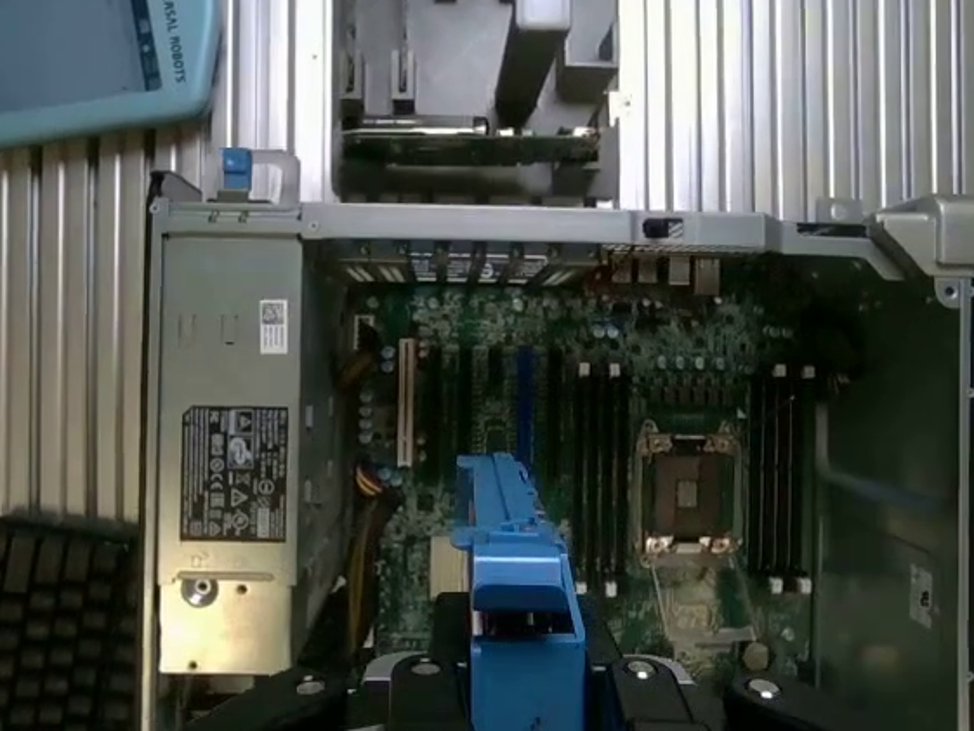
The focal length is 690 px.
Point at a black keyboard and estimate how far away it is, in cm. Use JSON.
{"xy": [49, 676], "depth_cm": 44.9}
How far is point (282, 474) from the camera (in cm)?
32.4
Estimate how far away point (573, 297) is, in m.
0.48
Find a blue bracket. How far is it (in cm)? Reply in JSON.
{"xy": [526, 638], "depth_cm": 10.8}
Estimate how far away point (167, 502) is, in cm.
32.2
